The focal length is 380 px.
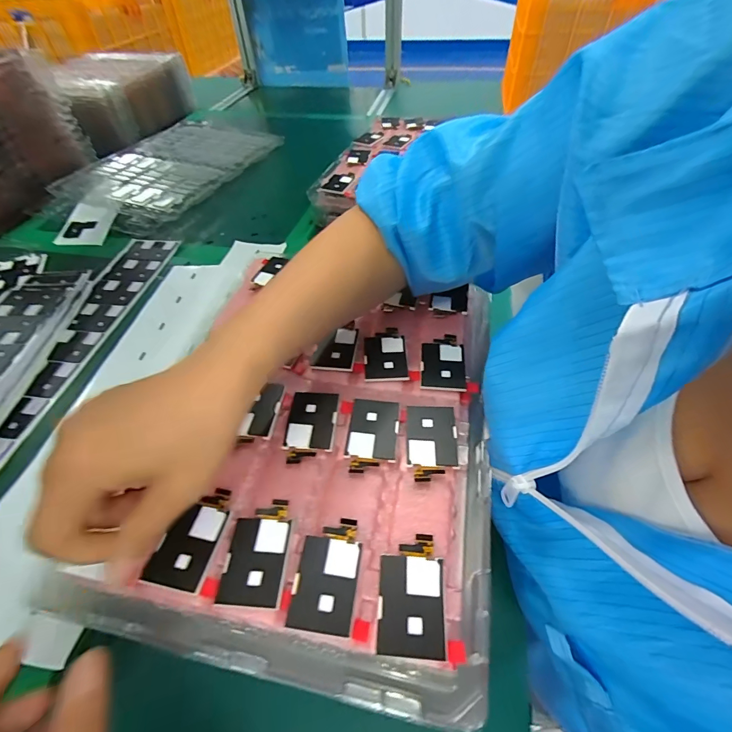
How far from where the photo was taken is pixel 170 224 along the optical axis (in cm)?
57.5

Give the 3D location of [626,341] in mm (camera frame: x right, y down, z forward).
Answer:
(98, -9, 145)

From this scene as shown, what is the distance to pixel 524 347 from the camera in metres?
0.21

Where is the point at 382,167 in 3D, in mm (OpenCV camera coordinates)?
(12, -151, 293)

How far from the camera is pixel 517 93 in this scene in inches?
49.50

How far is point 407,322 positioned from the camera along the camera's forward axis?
34.9cm

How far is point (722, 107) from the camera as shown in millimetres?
153

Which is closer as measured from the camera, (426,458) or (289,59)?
(426,458)

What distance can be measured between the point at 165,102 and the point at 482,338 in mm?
944

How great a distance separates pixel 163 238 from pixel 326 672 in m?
0.58

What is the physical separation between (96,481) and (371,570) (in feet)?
0.48

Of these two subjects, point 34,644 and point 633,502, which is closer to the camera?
point 633,502

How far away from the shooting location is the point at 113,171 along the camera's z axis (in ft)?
2.13

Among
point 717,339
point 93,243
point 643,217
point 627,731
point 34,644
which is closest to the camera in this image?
point 717,339

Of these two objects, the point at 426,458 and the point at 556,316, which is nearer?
the point at 556,316

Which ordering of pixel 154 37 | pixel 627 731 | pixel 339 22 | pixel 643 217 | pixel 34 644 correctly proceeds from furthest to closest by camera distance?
pixel 154 37
pixel 339 22
pixel 34 644
pixel 627 731
pixel 643 217

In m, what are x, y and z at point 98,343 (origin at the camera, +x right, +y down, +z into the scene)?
(-0.301, -0.025, 0.434)

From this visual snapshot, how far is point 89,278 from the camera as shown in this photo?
50.8 cm

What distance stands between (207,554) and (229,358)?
0.12 meters

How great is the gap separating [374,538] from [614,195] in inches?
8.44

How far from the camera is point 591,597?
0.19 metres

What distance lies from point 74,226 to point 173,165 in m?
0.19

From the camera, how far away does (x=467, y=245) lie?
0.27m
